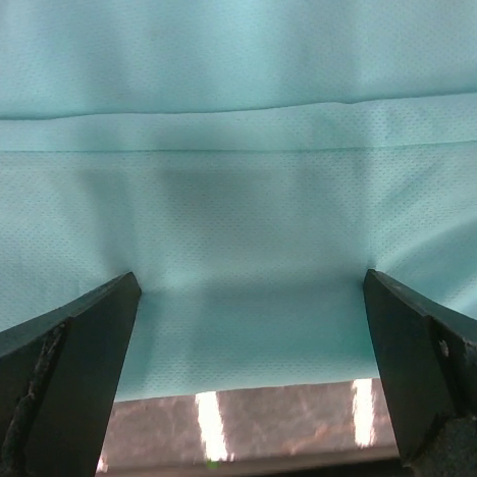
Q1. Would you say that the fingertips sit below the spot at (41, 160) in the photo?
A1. yes

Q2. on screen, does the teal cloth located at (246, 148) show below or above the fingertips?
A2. above

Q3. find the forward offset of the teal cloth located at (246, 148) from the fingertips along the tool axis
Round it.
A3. approx. 3 cm

